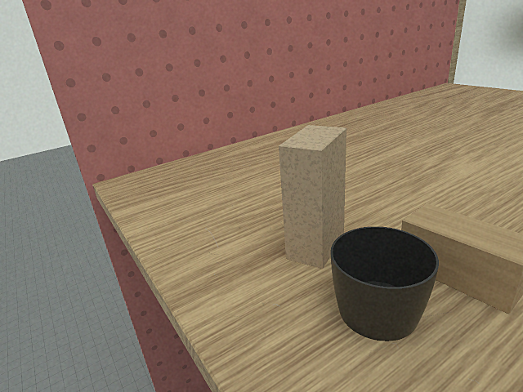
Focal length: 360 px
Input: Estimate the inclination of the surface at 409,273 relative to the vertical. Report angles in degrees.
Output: 8 degrees
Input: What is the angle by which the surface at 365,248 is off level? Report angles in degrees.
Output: 84 degrees
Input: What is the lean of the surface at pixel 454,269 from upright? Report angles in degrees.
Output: 0 degrees
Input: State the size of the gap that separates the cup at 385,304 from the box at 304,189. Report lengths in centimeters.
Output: 3.1 cm
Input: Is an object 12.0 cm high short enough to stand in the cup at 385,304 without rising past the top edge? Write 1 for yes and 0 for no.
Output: 0
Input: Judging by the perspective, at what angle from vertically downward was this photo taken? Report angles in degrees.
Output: 63 degrees
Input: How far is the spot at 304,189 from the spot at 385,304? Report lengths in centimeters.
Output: 12.4 cm
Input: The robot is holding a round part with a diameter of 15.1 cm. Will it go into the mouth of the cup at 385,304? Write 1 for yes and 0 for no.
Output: 0
